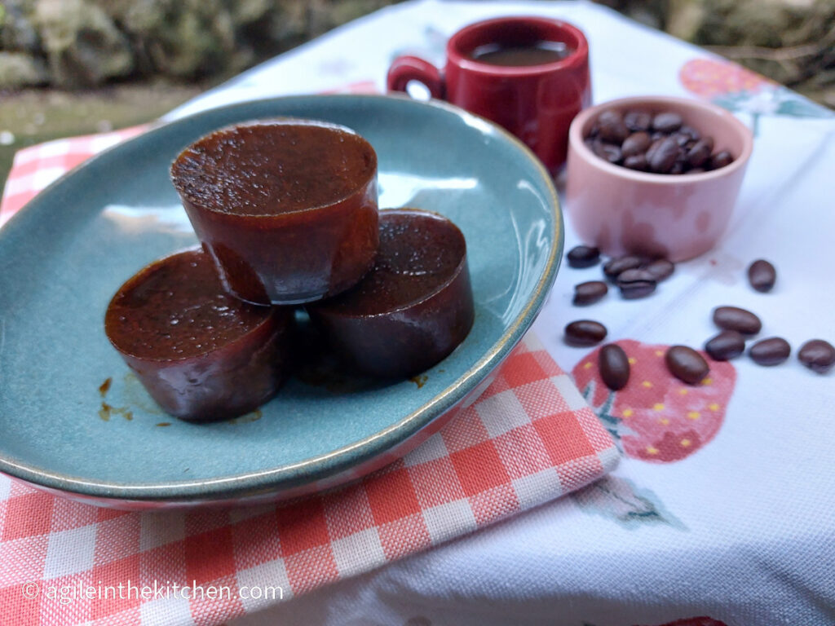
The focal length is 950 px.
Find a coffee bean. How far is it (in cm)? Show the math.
Pixel: (736, 319)
Edges: (713, 313), (762, 327)
Apparent size = sqrt((762 - 713)^2 + (327 - 313)^2) = 51 px
Physical size ≈ 1.4 cm
Depth = focal length * physical size / apparent size = 950 * 1.4 / 51 = 26.1 cm
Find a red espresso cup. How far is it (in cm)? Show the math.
Pixel: (511, 83)
Edges: (395, 59), (589, 97)
Apparent size = sqrt((589 - 395)^2 + (97 - 59)^2) = 198 px
Physical size ≈ 6.5 cm
Depth = focal length * physical size / apparent size = 950 * 6.5 / 198 = 31.2 cm
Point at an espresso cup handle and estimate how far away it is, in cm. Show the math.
Pixel: (415, 73)
Edges: (388, 68), (443, 82)
Apparent size = sqrt((443 - 388)^2 + (82 - 68)^2) = 57 px
Physical size ≈ 1.9 cm
Depth = focal length * physical size / apparent size = 950 * 1.9 / 57 = 31.7 cm
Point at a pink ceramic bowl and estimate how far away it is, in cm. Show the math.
Pixel: (655, 196)
Edges: (567, 211), (750, 156)
Apparent size = sqrt((750 - 567)^2 + (211 - 156)^2) = 191 px
Physical size ≈ 5.8 cm
Depth = focal length * physical size / apparent size = 950 * 5.8 / 191 = 28.8 cm
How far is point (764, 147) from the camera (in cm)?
33.5
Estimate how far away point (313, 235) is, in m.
0.238
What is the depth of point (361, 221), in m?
0.245
